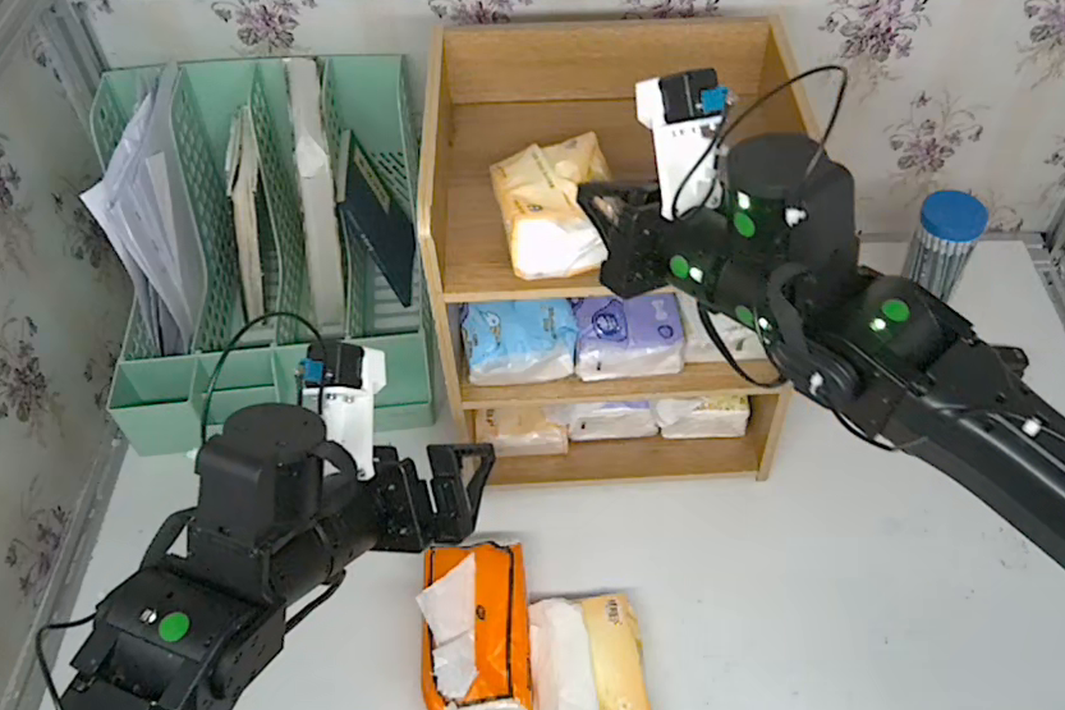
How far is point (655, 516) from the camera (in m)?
0.987
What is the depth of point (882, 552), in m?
0.983
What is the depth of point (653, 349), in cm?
84.3
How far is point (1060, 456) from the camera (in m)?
0.475
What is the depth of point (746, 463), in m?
0.990
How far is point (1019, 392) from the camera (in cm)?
49.8
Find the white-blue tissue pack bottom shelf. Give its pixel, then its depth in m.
(616, 418), 0.979 m
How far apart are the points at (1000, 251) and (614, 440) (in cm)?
61.8
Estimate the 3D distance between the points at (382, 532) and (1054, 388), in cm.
82.2
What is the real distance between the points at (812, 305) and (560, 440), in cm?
49.8
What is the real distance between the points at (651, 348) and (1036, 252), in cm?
68.7
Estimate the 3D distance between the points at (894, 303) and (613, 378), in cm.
38.2
